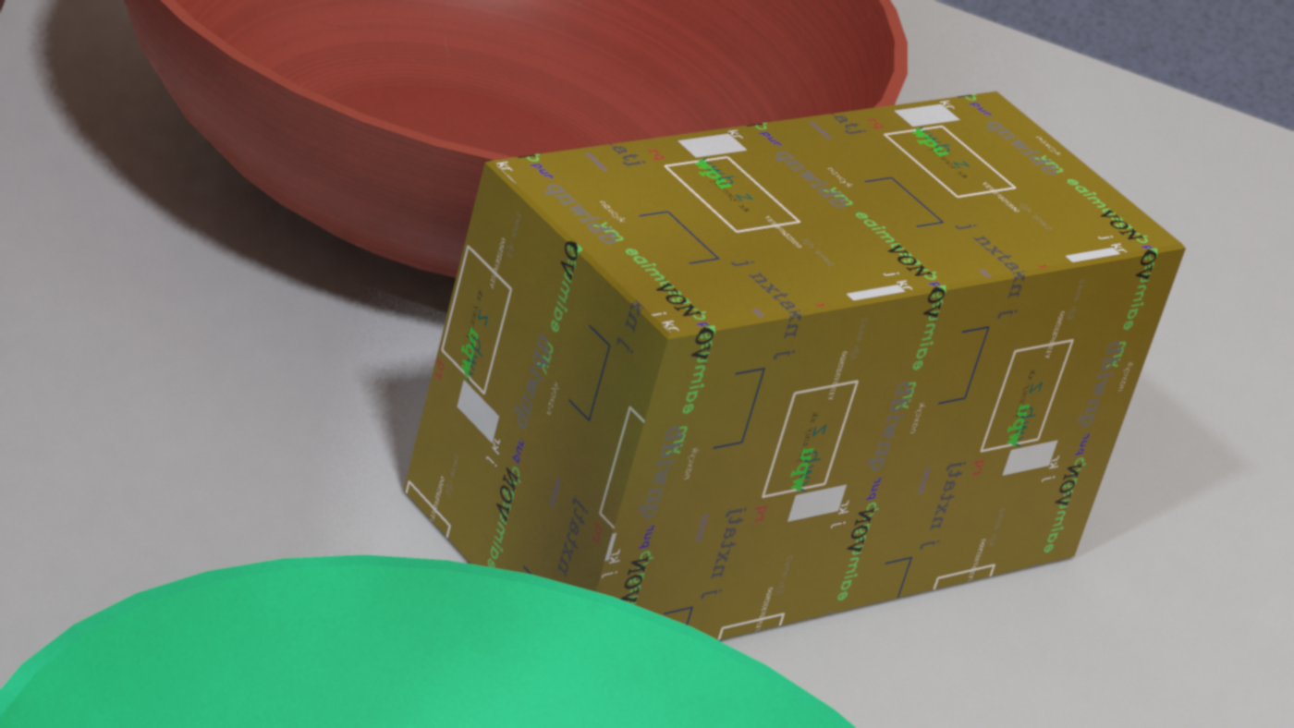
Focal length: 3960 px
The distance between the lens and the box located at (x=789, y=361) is 72 cm.
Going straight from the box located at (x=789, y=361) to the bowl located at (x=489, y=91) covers 21 cm.
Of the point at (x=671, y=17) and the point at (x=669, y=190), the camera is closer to the point at (x=669, y=190).
